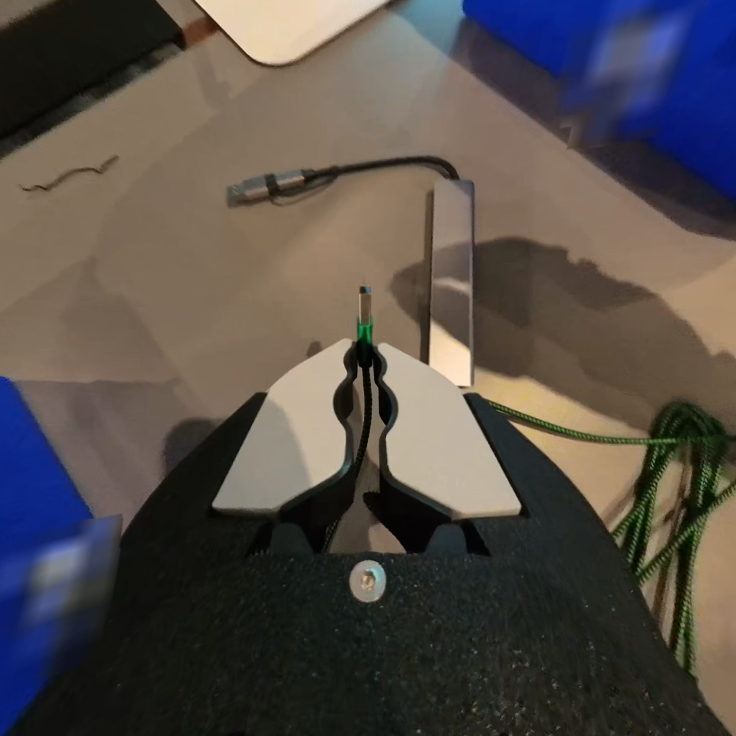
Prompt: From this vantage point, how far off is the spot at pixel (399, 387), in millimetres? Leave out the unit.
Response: 98

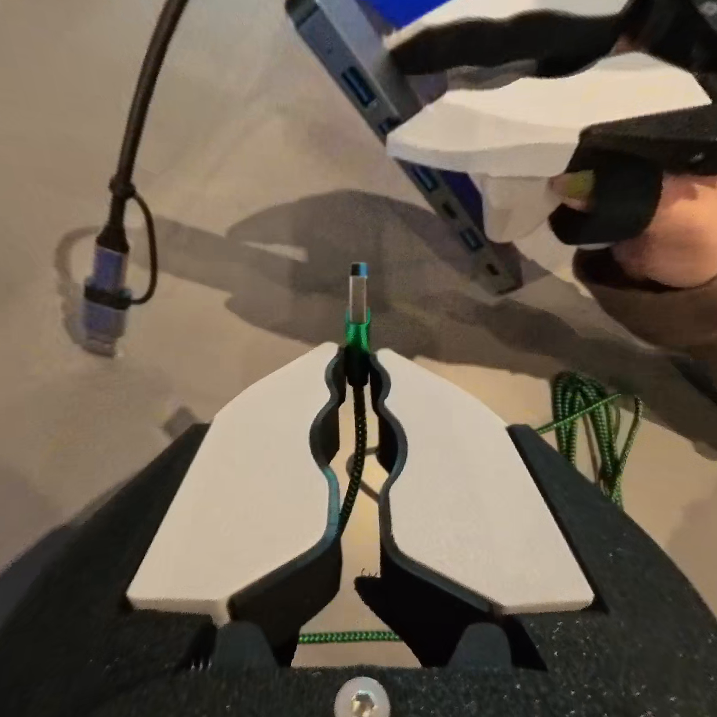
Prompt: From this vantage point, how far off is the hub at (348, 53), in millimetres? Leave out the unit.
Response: 137

